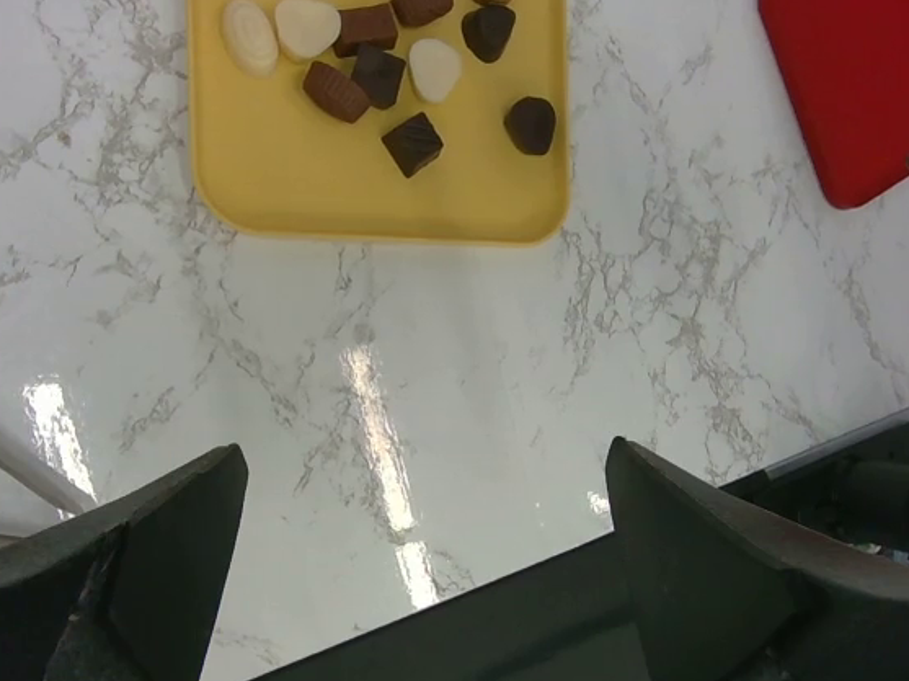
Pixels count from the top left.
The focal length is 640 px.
how far do the fingers have to go forward to get to the yellow tray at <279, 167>
No need to be exact.
228 millimeters in the pointing direction.
how far do the fingers have to go forward to get to the chocolate at <413, 142>
No need to be exact.
249 millimeters in the pointing direction.
Estimate how far the chocolate at <413, 142> sits to the left or right of the gripper tips. No need to be exact.
6 millimeters to the left, approximately.
Would lining up on the yellow tray mean heading right? Return a boolean.
false
